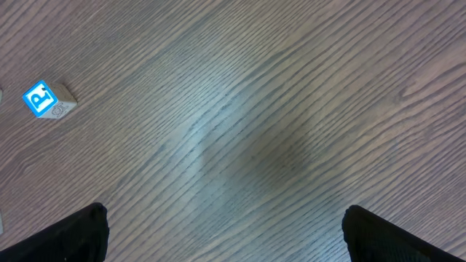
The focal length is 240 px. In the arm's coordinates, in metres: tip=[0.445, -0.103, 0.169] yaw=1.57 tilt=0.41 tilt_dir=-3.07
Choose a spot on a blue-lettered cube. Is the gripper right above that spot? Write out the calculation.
Blue-lettered cube: at (49, 100)
Spot straight below the gripper: (235, 158)
Offset right in the image ~ -0.199 m
Offset up in the image ~ 0.061 m
Image right, in the arm's axes = (cos(yaw), sin(yaw)) = (cos(1.57), sin(1.57)) = (0.001, 1.000)
Image up, in the arm's axes = (-sin(yaw), cos(yaw)) = (-1.000, 0.001)
Move = offset right * image right + offset up * image up = -0.199 * (0.001, 1.000) + 0.061 * (-1.000, 0.001) = (-0.061, -0.199) m
New position = tip + move = (0.445, -0.103) + (-0.061, -0.199) = (0.384, -0.302) m
Distance to move = sqrt((-0.061)**2 + (-0.199)**2) = 0.208 m
Lined up (within 0.02 m)? 0.208 >= 0.02, so no
